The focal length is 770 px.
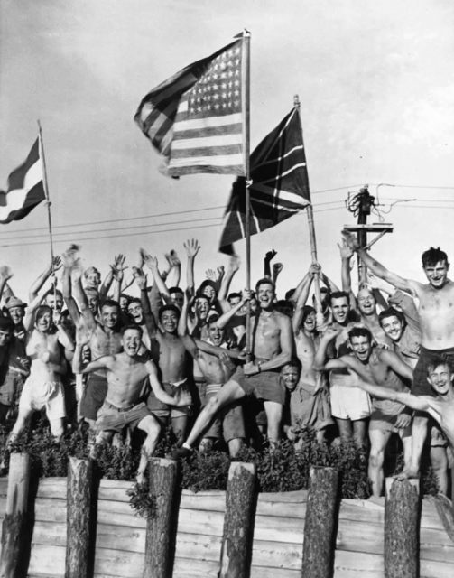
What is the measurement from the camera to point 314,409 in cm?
1008

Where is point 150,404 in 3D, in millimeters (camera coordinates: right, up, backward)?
(-1037, -1556, -10438)

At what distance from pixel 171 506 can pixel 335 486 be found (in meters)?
2.00

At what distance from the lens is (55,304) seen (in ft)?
40.0

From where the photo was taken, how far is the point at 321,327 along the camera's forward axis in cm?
1084

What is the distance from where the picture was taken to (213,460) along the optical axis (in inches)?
367

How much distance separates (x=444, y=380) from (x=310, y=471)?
1799 millimetres

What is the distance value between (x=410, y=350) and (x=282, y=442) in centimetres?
214

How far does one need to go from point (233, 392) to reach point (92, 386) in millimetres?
2021

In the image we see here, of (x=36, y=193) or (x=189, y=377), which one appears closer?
(x=189, y=377)

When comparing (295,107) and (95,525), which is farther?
(295,107)

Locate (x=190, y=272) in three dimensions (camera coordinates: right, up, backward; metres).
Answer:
(-0.60, 0.28, -12.91)

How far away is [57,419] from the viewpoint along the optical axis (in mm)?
10867

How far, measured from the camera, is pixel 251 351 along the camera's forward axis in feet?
34.5

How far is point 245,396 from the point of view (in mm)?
10227

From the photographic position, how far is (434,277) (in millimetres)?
9305

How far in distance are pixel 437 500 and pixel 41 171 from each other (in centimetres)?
875

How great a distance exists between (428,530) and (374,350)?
237 centimetres

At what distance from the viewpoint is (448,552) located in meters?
8.08

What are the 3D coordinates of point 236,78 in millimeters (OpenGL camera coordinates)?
(154, 3275, -12000)

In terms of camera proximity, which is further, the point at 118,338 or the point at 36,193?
the point at 36,193
